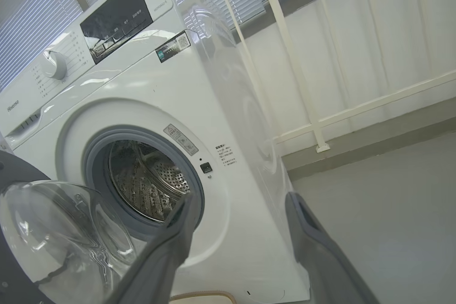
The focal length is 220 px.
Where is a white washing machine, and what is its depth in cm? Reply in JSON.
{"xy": [128, 113], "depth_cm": 47.0}
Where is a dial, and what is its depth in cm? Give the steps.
Position in the image: (54, 66)
Edge pixels: (52, 77), (56, 52)
Size in the image = sqrt((56 - 52)^2 + (77 - 52)^2) = 25 px
True size: about 5.2 cm
Depth = focal length * true size / size in the image = 220 * 5.2 / 25 = 45.8 cm
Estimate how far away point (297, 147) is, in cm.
136.4
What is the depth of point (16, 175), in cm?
38.6
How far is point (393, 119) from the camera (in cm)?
123.2
